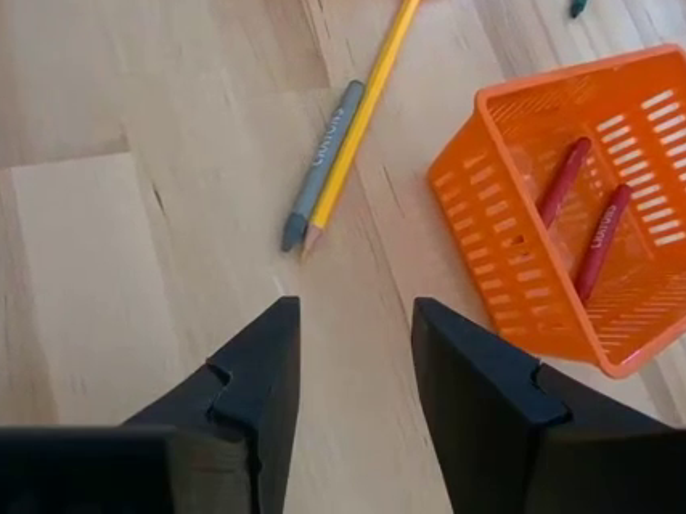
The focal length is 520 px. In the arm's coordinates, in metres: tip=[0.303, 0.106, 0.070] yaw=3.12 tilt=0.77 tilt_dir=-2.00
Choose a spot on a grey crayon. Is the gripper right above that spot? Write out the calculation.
Grey crayon: at (323, 166)
Where the gripper would land: (255, 356)
Offset right in the image ~ 0.025 m
Offset up in the image ~ 0.079 m
Image right, in the arm's axes = (cos(yaw), sin(yaw)) = (cos(3.12), sin(3.12)) = (-1.000, 0.022)
Image up, in the arm's axes = (-sin(yaw), cos(yaw)) = (-0.022, -1.000)
Move = offset right * image right + offset up * image up = 0.025 * (-1.000, 0.022) + 0.079 * (-0.022, -1.000) = (-0.027, -0.078) m
Goal = tip + move = (0.303, 0.106) + (-0.027, -0.078) = (0.276, 0.028) m
Length of the move = sqrt((-0.027)**2 + (-0.078)**2) = 0.083 m
Lined up (within 0.02 m)? 0.083 >= 0.02, so no
